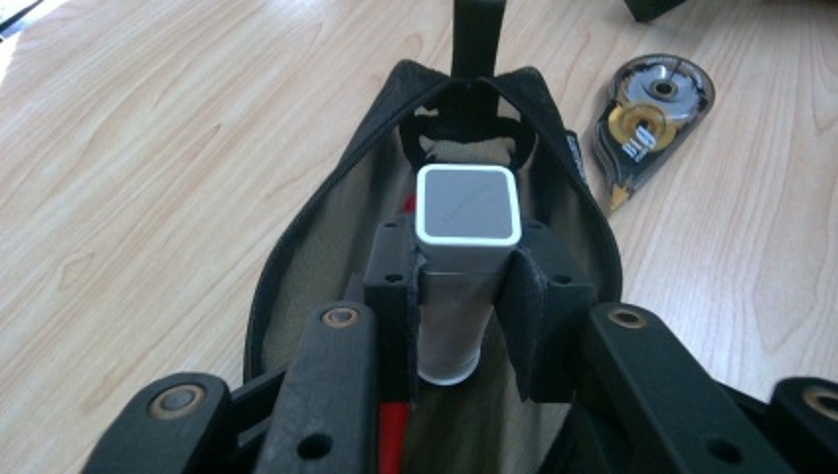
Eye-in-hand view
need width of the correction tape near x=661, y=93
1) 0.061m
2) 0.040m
2
